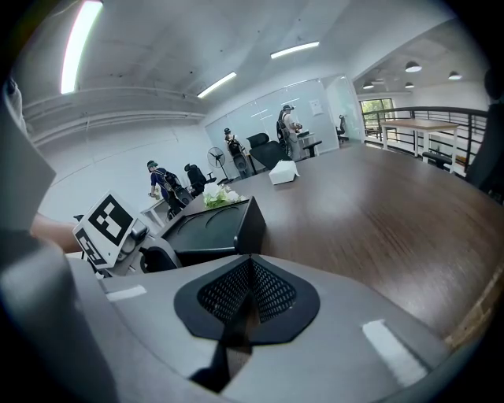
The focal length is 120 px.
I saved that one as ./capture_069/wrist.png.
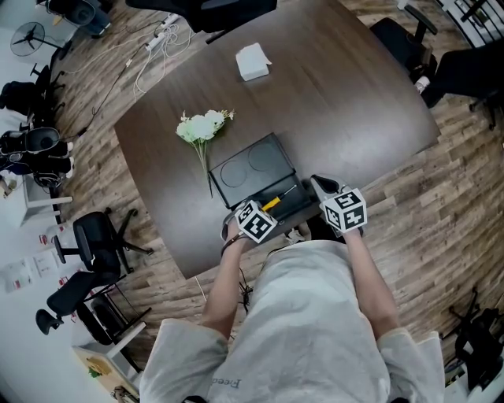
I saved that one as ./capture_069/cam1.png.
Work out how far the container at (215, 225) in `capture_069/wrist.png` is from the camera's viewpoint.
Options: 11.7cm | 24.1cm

24.1cm

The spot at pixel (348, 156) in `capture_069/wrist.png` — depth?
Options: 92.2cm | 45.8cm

45.8cm

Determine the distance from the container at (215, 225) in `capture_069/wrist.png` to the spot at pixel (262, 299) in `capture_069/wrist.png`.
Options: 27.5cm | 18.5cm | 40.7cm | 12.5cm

18.5cm

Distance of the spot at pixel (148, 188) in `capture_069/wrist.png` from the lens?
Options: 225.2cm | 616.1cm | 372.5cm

225.2cm

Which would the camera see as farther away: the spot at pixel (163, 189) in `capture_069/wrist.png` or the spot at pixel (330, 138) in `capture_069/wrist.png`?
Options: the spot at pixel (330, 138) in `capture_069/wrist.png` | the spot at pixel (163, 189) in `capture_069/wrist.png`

the spot at pixel (330, 138) in `capture_069/wrist.png`

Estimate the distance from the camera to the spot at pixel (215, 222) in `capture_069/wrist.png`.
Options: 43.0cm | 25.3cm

25.3cm

